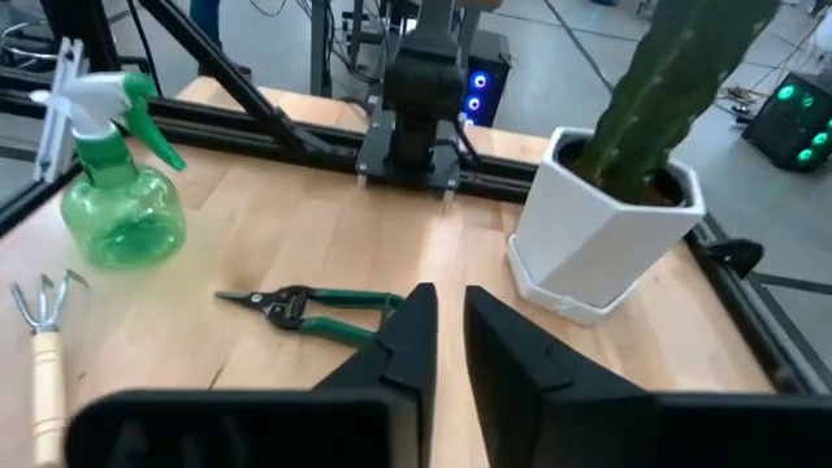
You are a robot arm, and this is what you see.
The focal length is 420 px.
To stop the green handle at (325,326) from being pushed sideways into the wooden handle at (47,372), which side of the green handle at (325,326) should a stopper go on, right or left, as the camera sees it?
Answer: left
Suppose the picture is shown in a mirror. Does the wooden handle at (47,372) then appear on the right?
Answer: yes
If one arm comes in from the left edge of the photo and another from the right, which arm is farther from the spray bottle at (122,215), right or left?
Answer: right
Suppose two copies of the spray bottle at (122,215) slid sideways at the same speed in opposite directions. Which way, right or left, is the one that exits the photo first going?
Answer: left
